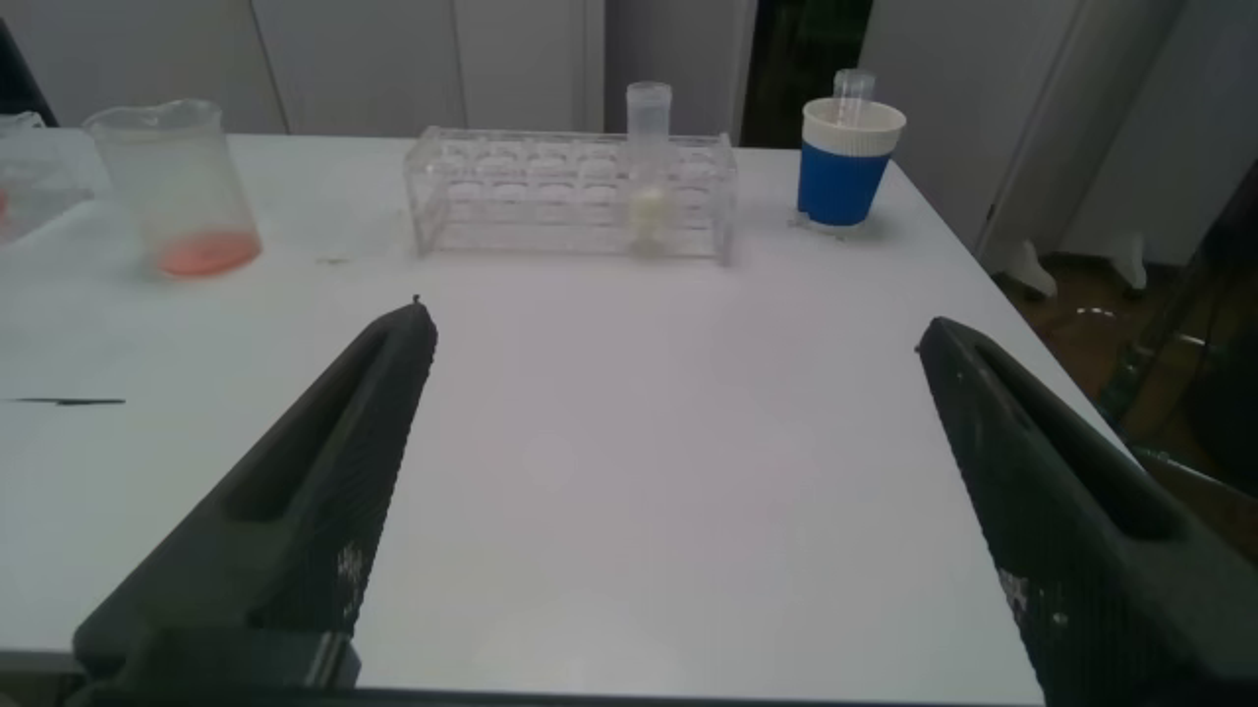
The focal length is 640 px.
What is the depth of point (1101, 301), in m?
1.714
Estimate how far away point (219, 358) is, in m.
0.390
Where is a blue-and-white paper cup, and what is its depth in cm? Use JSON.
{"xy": [846, 158], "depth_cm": 48.6}
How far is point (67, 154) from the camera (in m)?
0.623
